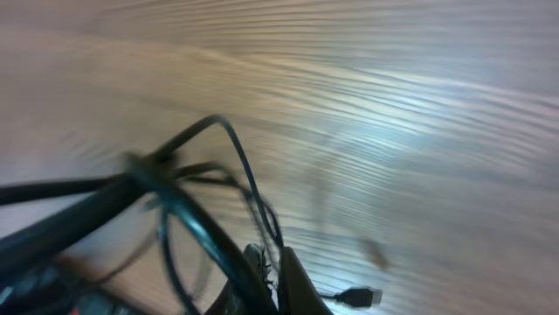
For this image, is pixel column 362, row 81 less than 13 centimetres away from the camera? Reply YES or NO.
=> NO
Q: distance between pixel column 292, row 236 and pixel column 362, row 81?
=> I'd say 18.3 centimetres.
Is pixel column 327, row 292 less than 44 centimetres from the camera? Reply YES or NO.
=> YES
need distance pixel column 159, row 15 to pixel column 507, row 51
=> Approximately 40.2 centimetres.
